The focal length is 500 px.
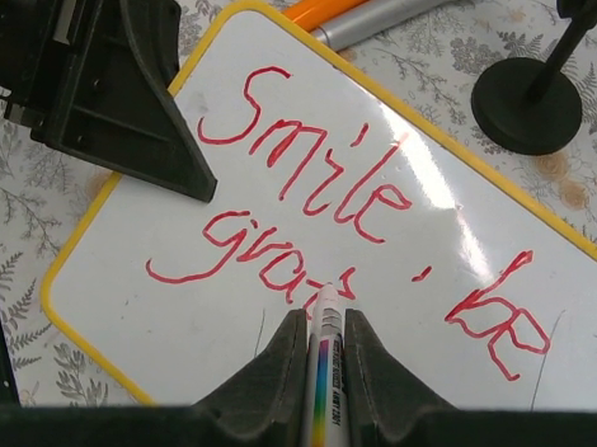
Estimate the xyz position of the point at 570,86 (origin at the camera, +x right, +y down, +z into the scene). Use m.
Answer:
(0.284, -0.143, 0.508)

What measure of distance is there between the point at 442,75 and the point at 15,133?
0.429 m

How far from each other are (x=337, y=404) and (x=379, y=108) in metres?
0.181

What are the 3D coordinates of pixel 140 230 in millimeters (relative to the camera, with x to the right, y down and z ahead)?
(-85, 4, 276)

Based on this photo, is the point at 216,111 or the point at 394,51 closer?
the point at 216,111

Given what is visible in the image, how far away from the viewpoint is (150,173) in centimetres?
26.5

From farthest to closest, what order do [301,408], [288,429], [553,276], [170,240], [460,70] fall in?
[460,70]
[170,240]
[553,276]
[301,408]
[288,429]

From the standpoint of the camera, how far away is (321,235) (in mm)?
252

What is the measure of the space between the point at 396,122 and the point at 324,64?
0.155ft

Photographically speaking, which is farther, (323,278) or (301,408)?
(323,278)

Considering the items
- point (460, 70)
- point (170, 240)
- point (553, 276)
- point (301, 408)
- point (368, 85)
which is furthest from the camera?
point (460, 70)

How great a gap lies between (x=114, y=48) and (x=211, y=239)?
0.107m

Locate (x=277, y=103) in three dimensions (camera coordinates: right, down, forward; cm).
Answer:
(-1.0, -6.1, 25.9)

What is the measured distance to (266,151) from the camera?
10.24 inches

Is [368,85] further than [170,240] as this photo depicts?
No

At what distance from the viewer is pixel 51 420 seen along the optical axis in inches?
1.37

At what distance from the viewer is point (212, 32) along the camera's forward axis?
10.52 inches

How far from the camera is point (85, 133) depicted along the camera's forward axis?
0.269 m

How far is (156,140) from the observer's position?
26.3cm

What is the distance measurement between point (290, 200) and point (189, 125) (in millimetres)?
67

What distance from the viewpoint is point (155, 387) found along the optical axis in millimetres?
268

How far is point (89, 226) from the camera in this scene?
11.12 inches

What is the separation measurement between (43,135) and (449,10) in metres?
0.474
